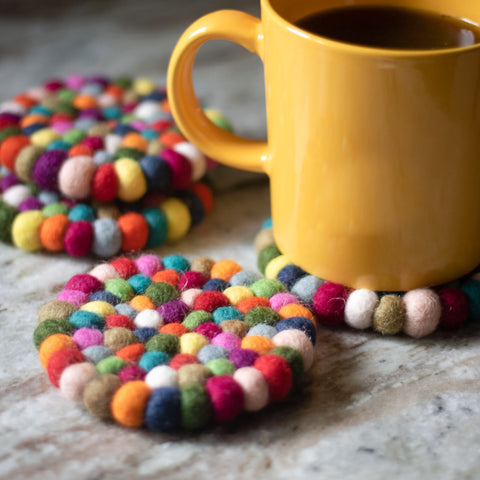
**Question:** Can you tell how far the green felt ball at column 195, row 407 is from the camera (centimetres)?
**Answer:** 36.3 centimetres.

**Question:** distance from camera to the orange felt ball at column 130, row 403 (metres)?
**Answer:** 0.363 metres.

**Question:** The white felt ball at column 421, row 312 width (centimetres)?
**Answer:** 1.2 centimetres.

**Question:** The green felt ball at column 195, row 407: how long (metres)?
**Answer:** 0.014 metres.

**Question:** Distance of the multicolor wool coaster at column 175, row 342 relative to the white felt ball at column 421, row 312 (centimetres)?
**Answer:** 8.8 centimetres.

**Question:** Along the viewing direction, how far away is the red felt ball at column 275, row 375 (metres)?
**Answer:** 0.371 metres.

